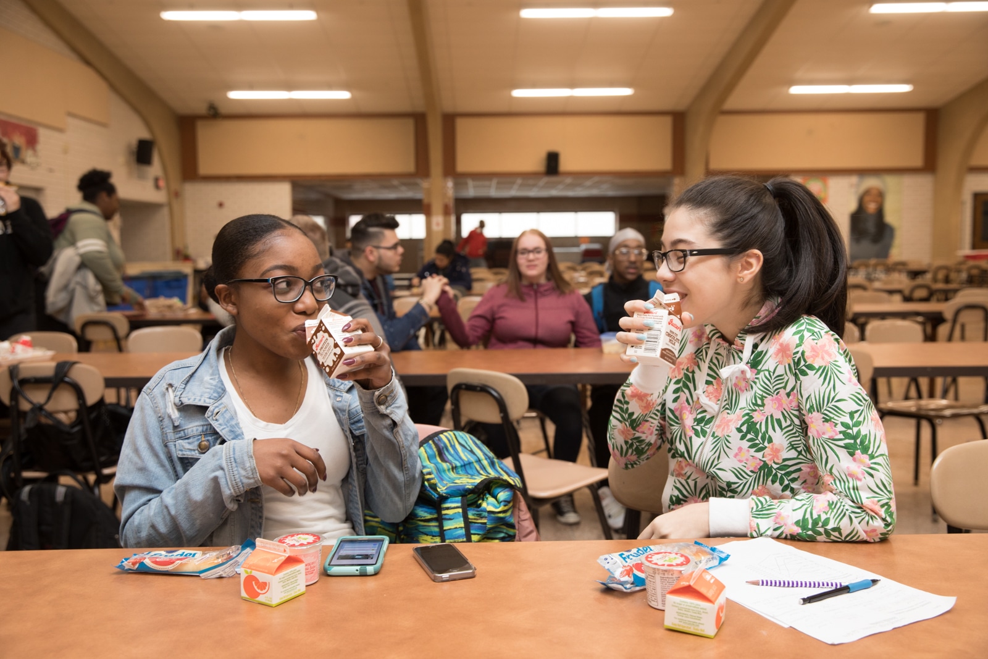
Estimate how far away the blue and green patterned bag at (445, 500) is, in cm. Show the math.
Endpoints: (364, 512), (513, 512)
True size ≈ 31.6 cm
Size in pixels = 513 - 364 = 149 px
Focal length ≈ 730 px
Distance from the camera = focal length × true size / size in pixels = 730 × 31.6 / 149 = 154.8 cm
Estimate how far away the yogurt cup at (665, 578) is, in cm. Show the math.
Endpoints: (662, 551), (662, 610)
True size ≈ 8.0 cm
Size in pixels = 610 - 551 = 59 px
Distance from the camera = focal length × true size / size in pixels = 730 × 8.0 / 59 = 99.0 cm
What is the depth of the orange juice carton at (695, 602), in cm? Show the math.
Endpoints: (701, 567), (701, 636)
True size ≈ 8.8 cm
Size in pixels = 636 - 567 = 69 px
Distance from the camera = focal length × true size / size in pixels = 730 × 8.8 / 69 = 93.1 cm
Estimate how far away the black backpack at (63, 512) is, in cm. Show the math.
Endpoints: (10, 527), (119, 523)
True size ≈ 29.7 cm
Size in pixels = √((119 - 10)² + (527 - 523)²) = 109 px
Distance from the camera = focal length × true size / size in pixels = 730 × 29.7 / 109 = 198.9 cm
